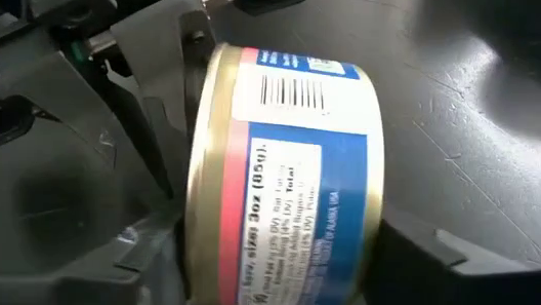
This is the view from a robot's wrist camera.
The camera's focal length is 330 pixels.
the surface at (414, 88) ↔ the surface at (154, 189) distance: 15.7 centimetres.
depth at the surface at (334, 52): 21.9 centimetres.
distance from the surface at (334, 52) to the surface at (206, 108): 15.7 centimetres.
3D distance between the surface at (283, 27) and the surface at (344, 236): 18.9 centimetres.
